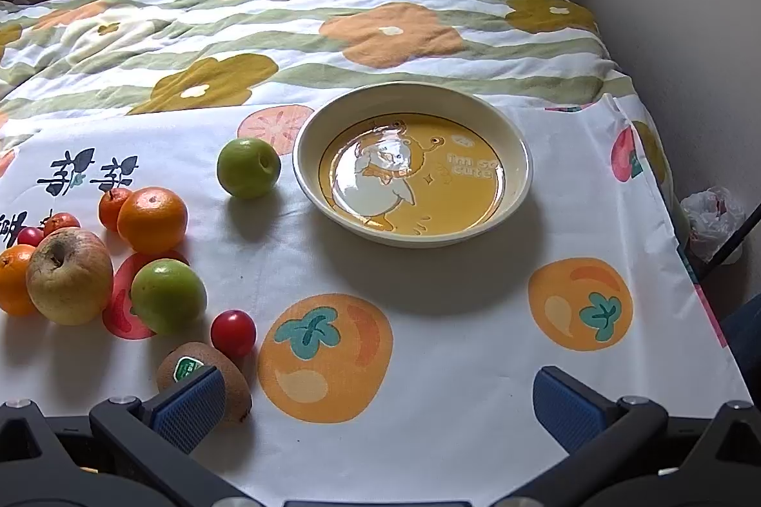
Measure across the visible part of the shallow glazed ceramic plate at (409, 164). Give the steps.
Physical size ≈ 19.9 cm
Edge pixels: (300, 131), (525, 198)
Size in the image = √((525 - 300)² + (198 - 131)²) = 235 px
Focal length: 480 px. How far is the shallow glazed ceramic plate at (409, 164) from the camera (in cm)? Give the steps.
Depth = focal length × physical size / size in the image = 480 × 19.9 / 235 = 40.6 cm
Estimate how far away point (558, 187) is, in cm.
41.5
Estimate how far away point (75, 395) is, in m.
0.296
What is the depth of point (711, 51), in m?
0.738
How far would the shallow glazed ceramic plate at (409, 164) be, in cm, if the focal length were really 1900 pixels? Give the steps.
Depth = focal length × physical size / size in the image = 1900 × 19.9 / 235 = 160.9 cm
